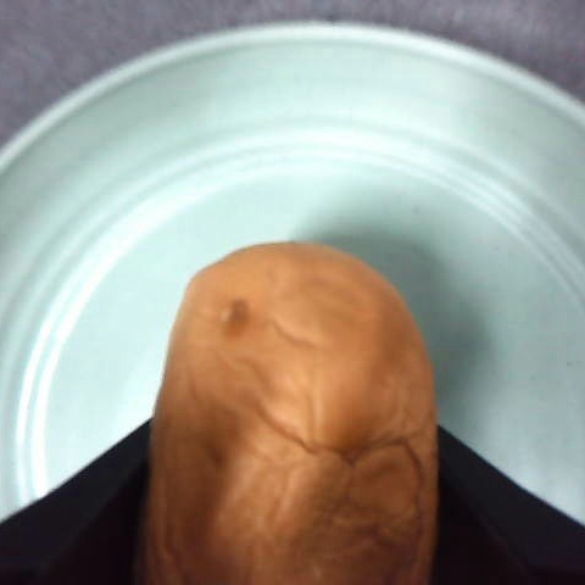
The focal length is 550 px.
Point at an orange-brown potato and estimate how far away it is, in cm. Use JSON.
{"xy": [294, 444], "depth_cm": 7.3}
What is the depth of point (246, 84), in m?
0.129
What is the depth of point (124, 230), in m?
0.142
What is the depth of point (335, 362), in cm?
7.9
